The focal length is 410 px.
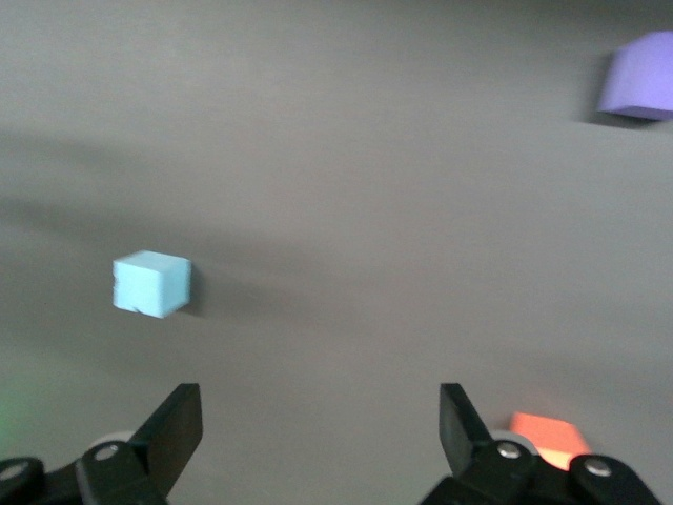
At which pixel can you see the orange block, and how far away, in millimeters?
[545, 436], 461 millimeters

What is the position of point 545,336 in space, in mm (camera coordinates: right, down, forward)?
(239, 95, 470)

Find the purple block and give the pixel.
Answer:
[637, 77]

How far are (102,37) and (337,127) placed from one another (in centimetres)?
29.9

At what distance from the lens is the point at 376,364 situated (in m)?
0.51

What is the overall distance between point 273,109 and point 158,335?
0.34 meters

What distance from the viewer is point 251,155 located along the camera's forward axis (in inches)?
18.76

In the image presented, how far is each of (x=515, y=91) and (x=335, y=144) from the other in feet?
0.64

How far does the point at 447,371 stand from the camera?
49.9 centimetres

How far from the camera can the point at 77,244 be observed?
21.42 inches

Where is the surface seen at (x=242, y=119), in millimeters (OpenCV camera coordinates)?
(-112, -156, 469)

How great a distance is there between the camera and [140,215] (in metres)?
0.52

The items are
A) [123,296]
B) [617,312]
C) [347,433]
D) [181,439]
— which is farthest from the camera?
[347,433]

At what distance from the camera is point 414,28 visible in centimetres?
41.9

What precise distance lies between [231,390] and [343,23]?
475 mm

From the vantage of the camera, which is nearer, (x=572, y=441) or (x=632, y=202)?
(x=632, y=202)

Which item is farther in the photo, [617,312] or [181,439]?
[617,312]

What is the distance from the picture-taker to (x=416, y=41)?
0.42 m

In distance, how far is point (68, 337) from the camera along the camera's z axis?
58.1 cm
